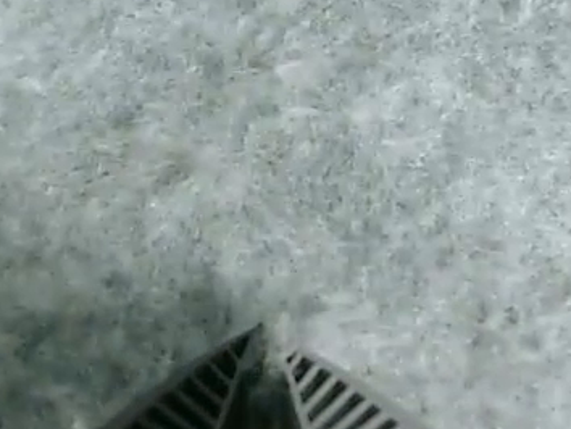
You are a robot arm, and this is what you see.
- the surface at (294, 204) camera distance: 14 cm.
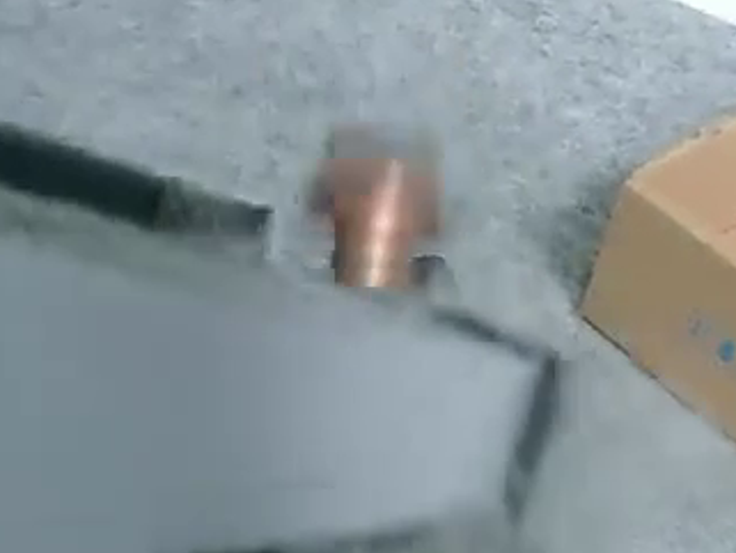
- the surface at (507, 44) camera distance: 42 cm.
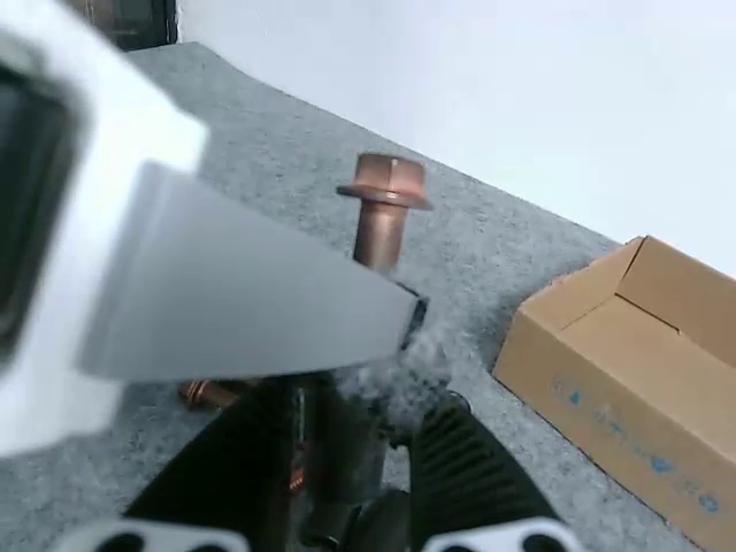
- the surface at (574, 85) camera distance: 42 cm.
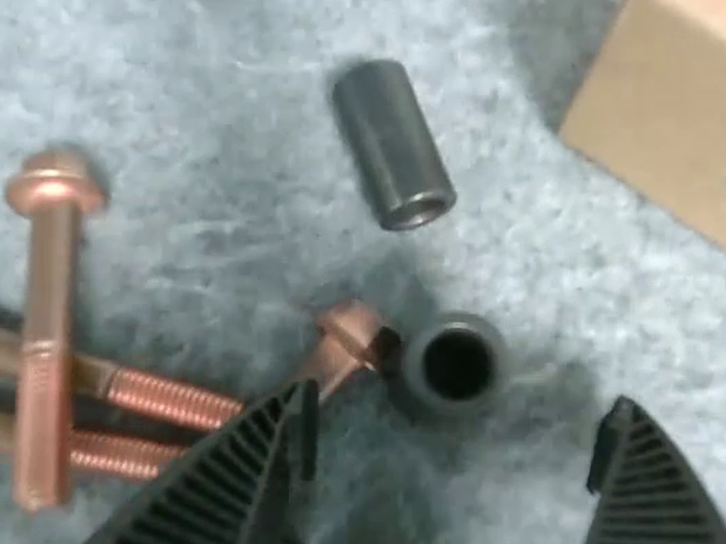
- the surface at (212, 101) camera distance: 15 cm.
